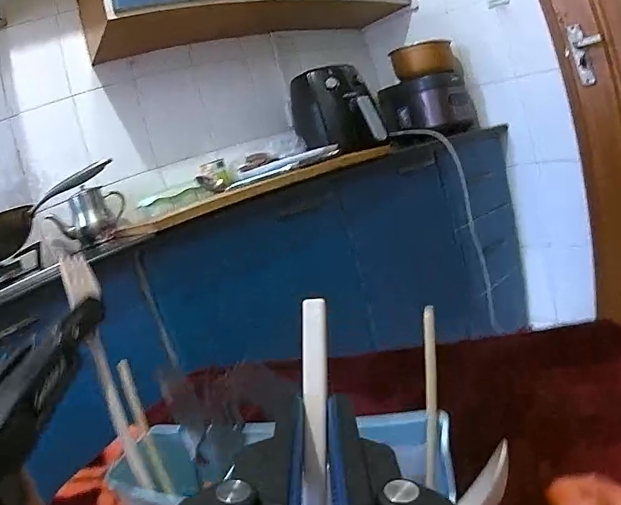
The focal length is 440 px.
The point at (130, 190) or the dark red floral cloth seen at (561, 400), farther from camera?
The point at (130, 190)
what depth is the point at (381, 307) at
About 1086 mm
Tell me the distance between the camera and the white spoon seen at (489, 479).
About 144 mm
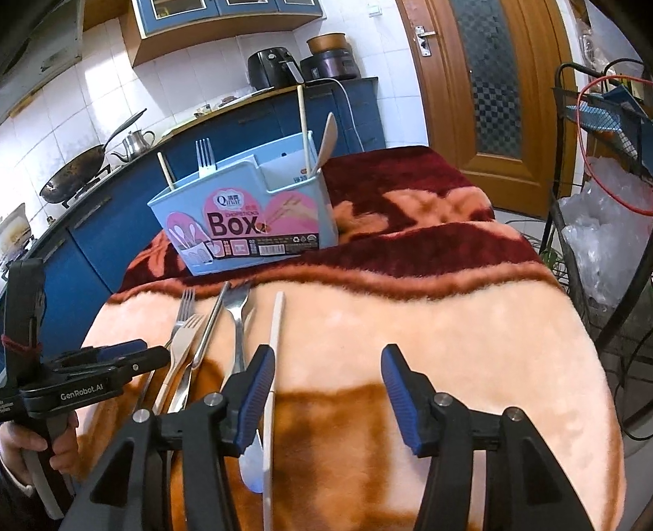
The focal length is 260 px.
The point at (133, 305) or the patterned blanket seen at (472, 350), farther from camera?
The point at (133, 305)
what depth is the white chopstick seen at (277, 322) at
About 186 mm
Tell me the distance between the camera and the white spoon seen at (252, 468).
About 106 mm
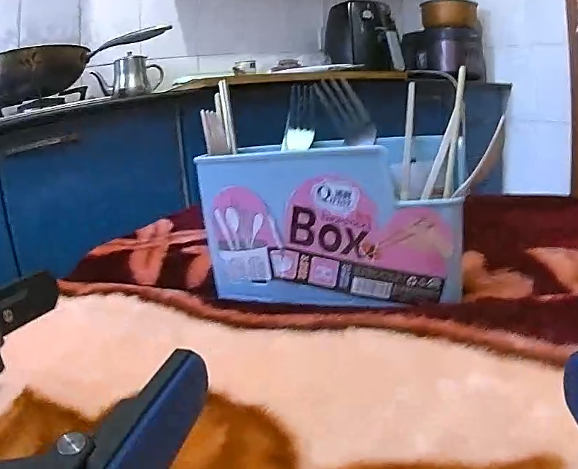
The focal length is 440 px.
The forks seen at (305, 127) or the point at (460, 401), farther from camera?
The forks seen at (305, 127)
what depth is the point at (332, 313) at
About 284 mm
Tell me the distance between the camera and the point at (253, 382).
About 218 mm
